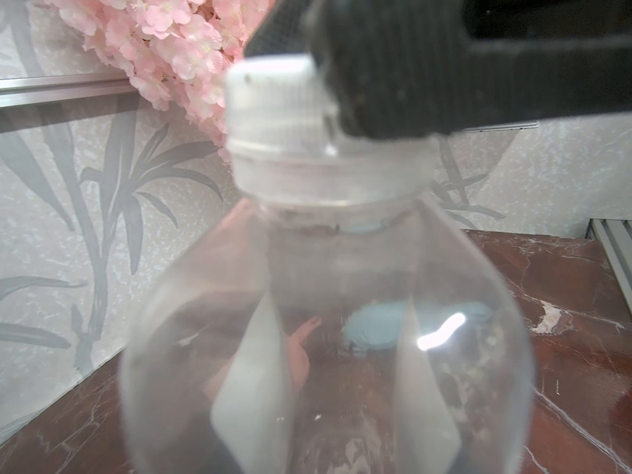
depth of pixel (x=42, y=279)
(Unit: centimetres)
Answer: I'd say 44.8 cm.
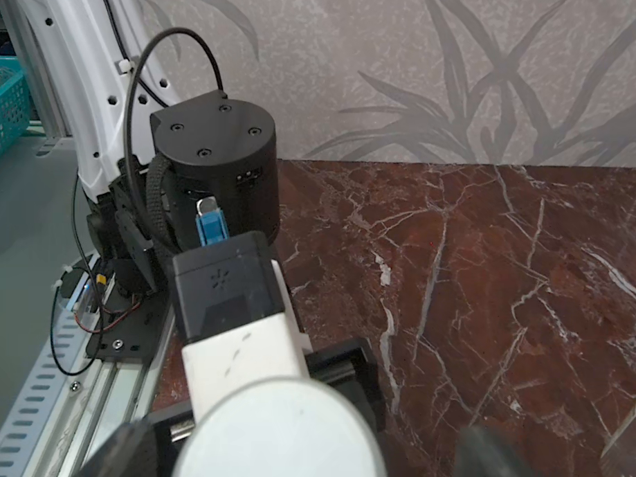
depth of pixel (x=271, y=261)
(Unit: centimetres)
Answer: I'd say 14.3 cm.
